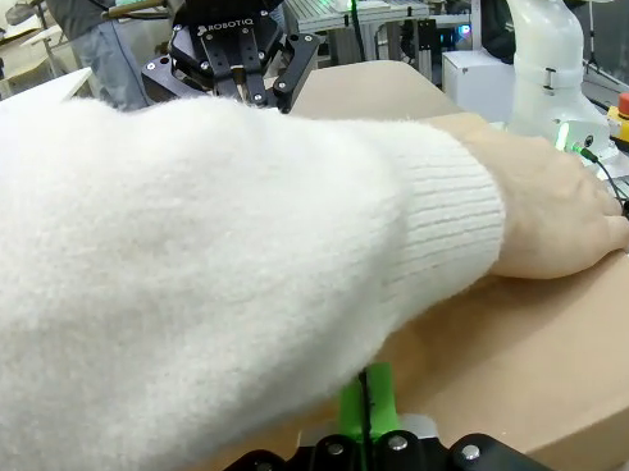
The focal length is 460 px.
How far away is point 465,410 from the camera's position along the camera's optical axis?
0.505 ft

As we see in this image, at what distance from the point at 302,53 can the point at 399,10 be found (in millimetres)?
1771

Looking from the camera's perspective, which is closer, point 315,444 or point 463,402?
point 315,444

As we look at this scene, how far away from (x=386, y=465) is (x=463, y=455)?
0.017 m

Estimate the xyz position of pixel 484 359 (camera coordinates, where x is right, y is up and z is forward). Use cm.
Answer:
(6.7, -4.8, 16.9)

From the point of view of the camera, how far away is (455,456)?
9.0cm

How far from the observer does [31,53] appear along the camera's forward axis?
3449 millimetres

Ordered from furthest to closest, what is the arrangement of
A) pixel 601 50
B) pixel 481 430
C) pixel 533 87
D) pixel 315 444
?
pixel 601 50, pixel 533 87, pixel 481 430, pixel 315 444

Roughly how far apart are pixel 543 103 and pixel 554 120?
0.108 feet

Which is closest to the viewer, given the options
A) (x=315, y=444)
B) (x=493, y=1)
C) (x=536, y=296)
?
(x=315, y=444)

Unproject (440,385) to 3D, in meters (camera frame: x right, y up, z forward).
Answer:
(0.047, -0.056, 0.163)

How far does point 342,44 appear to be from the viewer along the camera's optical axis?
2.209m

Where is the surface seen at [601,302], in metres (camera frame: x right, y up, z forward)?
(0.127, -0.029, 0.178)

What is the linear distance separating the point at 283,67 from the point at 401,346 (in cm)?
20.8

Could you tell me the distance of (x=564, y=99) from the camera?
0.609 m

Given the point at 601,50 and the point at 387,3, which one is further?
the point at 601,50

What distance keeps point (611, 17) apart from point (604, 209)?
11.944 ft

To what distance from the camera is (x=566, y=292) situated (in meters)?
0.186

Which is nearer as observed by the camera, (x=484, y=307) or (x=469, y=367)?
(x=469, y=367)

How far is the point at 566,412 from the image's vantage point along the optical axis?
143 millimetres

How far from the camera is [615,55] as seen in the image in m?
2.806

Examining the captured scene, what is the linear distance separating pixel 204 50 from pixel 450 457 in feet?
0.884

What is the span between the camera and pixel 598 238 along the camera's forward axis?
188 millimetres
